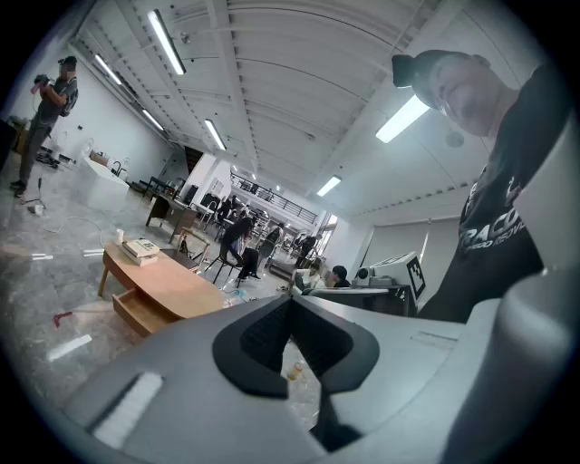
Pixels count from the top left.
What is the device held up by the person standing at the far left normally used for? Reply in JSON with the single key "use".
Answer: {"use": "taking photos or video"}
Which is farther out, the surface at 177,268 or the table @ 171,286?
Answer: The surface at 177,268.
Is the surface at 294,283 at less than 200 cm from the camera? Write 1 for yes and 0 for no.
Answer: 0
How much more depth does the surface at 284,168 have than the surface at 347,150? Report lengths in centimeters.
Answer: Approximately 171 cm.
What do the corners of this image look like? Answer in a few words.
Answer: Dark, with a rounded fisheye edge
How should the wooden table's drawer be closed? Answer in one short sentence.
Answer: Push its front gently and evenly until it slides in, keeping fingers clear of the gap.
